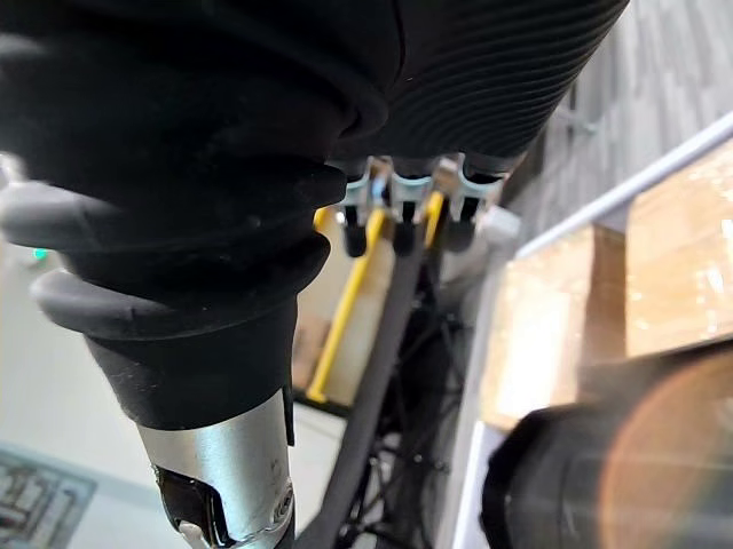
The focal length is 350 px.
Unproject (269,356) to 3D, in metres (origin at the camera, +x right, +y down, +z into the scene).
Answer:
(-0.016, 0.012, 0.063)

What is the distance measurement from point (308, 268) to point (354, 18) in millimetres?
37

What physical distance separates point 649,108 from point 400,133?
4.033 ft

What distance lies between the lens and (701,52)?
31.71 inches

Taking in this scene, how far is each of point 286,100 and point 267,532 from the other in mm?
87

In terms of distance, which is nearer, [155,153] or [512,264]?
[155,153]

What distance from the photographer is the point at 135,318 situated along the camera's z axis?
49 mm

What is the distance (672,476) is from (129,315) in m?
0.202

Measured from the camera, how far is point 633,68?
1.026 meters

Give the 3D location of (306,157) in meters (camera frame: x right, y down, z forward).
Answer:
(-0.008, -0.021, 0.054)

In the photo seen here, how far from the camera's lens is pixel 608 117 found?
106.2 centimetres

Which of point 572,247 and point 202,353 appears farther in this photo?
point 572,247

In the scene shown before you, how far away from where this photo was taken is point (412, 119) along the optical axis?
0.073 m

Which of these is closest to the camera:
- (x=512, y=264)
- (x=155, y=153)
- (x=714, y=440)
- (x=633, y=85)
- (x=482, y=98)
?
(x=155, y=153)

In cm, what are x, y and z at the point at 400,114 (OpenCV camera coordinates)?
(0.9, -3.7, 7.1)

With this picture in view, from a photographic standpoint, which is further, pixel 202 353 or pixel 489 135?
pixel 489 135

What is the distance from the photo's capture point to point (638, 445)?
158 millimetres

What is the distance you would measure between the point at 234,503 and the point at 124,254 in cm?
5.4

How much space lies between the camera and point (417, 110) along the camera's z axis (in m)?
0.070

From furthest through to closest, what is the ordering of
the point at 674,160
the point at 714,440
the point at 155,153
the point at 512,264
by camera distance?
the point at 512,264
the point at 674,160
the point at 714,440
the point at 155,153

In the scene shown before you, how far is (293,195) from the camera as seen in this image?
0.053 meters

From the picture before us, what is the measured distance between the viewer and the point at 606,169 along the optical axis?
0.998 meters

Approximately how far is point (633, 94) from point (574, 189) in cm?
29.3
